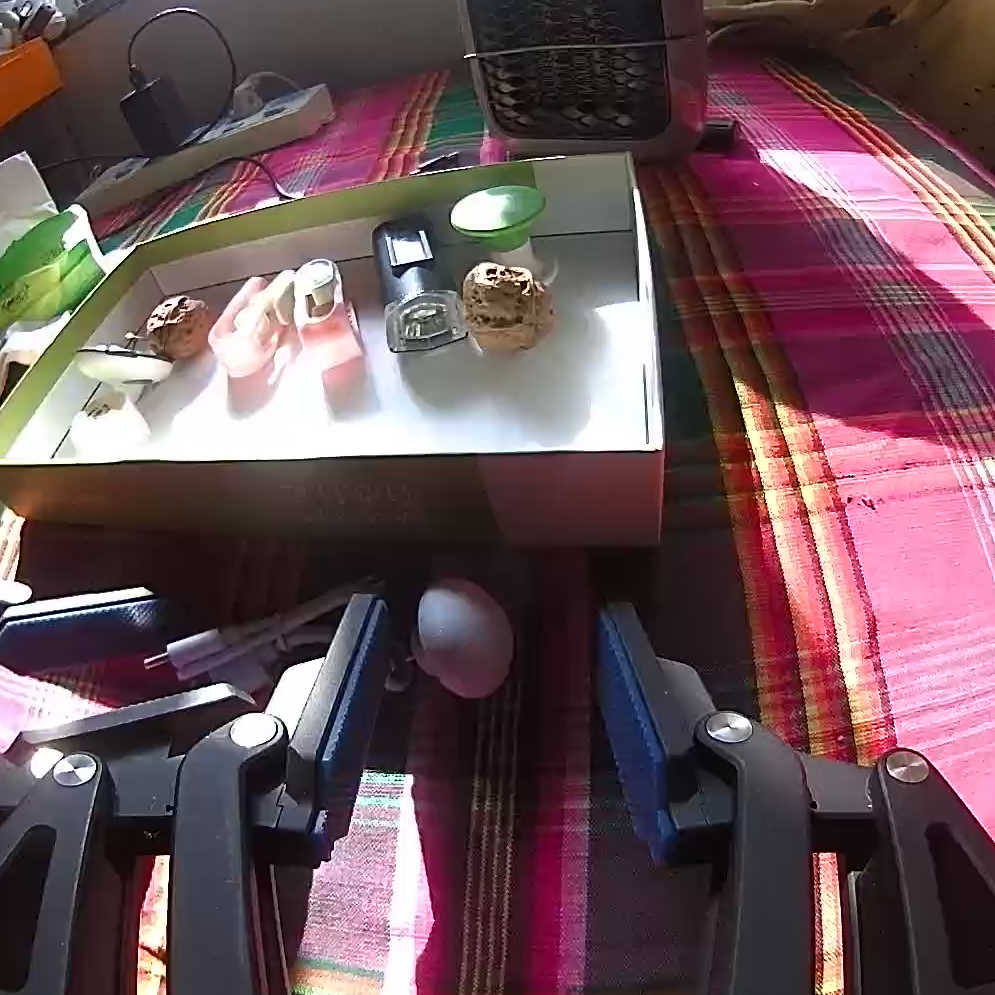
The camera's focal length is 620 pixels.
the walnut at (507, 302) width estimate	1.0in
